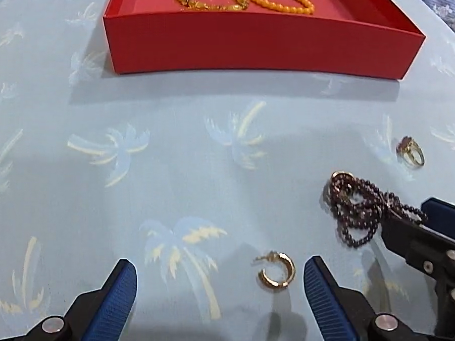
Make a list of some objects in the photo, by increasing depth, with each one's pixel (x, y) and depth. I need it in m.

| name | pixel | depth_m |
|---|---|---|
| gold ring | [272, 256] | 0.150 |
| dark red bead necklace | [355, 203] | 0.166 |
| gold ring | [407, 148] | 0.190 |

